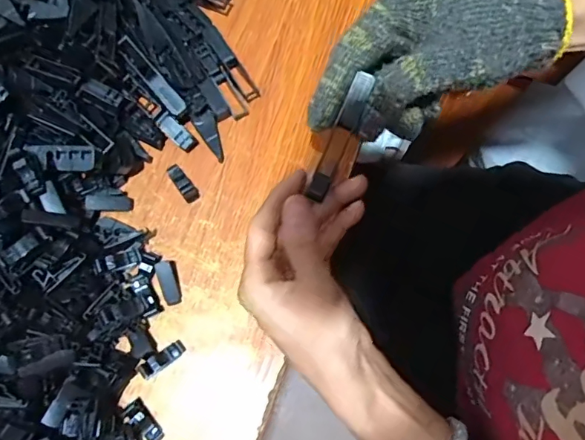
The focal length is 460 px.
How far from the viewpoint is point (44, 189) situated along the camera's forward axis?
28.8 cm

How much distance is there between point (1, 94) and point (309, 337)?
0.248 meters

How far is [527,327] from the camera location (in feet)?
0.852

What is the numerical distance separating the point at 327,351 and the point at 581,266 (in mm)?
139

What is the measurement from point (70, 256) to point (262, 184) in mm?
136

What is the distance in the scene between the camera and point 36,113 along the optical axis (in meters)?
0.298

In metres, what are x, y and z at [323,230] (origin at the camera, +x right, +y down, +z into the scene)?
(0.019, 0.007, 0.284)

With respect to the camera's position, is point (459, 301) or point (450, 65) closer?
point (450, 65)

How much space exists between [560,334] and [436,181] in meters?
0.217

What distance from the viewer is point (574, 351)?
22.4 centimetres

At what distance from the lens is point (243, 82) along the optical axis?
360 millimetres

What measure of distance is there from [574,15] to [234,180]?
23.4cm

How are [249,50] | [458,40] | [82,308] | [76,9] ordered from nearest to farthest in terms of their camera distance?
1. [458,40]
2. [82,308]
3. [76,9]
4. [249,50]

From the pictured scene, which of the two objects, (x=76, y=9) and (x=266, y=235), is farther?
(x=76, y=9)

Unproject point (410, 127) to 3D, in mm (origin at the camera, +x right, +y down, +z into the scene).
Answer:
(76, -60, 298)

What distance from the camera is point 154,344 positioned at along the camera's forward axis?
0.302 meters

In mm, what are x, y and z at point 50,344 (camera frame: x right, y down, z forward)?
(-140, 72, 267)

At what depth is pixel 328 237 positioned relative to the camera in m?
0.284

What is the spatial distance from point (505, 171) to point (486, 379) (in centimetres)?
23.7

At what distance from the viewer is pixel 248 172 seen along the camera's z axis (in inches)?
13.54

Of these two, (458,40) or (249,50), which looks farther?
(249,50)

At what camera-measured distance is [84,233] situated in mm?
302

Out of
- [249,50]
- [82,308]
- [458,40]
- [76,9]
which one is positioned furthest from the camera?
[249,50]
